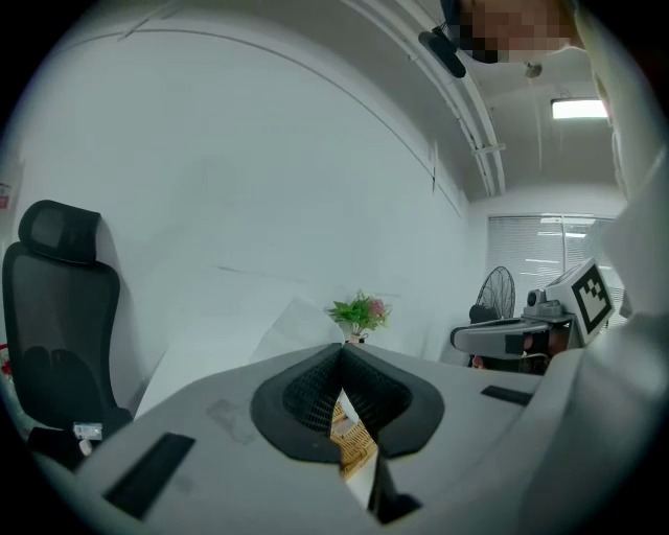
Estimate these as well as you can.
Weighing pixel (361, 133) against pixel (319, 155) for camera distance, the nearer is pixel (319, 155).
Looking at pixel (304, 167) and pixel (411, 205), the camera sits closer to pixel (304, 167).
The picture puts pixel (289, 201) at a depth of 54.5 cm.
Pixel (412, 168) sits 99.1 cm from the camera.
